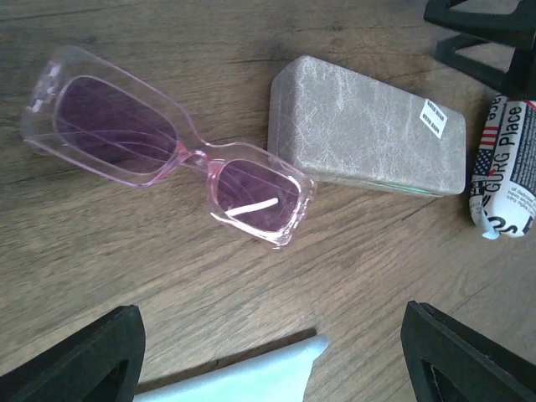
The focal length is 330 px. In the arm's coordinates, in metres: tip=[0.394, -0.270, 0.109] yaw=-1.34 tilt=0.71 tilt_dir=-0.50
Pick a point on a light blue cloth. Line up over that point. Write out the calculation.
Light blue cloth: pixel (274, 376)
Spot straight below the gripper: (185, 278)
Offset right in the picture ≈ 0.053 m
Offset up in the picture ≈ -0.064 m
Picture right, in the arm's axes = (cos(yaw), sin(yaw)) = (cos(-1.34), sin(-1.34)) = (0.229, -0.973)
Picture up, in the arm's axes = (-sin(yaw), cos(yaw)) = (0.973, 0.229)
Move = offset right * picture right + offset up * picture up = 0.053 * (0.229, -0.973) + (-0.064) * (0.973, 0.229) = (-0.050, -0.066) m
New position = tip + move = (0.394, -0.270) + (-0.050, -0.066) = (0.344, -0.336) m
Distance to move = sqrt((-0.050)^2 + (-0.066)^2) = 0.083 m
Lined up already (within 0.02 m)? 0.083 >= 0.02, so no
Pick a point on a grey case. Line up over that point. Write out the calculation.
Grey case: pixel (347, 127)
Spot straight below the gripper: (185, 278)
Offset right in the picture ≈ 0.086 m
Offset up in the picture ≈ 0.087 m
Picture right, in the arm's axes = (cos(yaw), sin(yaw)) = (cos(-1.34), sin(-1.34)) = (0.229, -0.973)
Picture up, in the arm's axes = (-sin(yaw), cos(yaw)) = (0.973, 0.229)
Move = offset right * picture right + offset up * picture up = 0.086 * (0.229, -0.973) + 0.087 * (0.973, 0.229) = (0.104, -0.064) m
New position = tip + move = (0.394, -0.270) + (0.104, -0.064) = (0.498, -0.334) m
Distance to move = sqrt(0.104^2 + (-0.064)^2) = 0.122 m
Lined up already (within 0.02 m)? 0.122 >= 0.02, so no
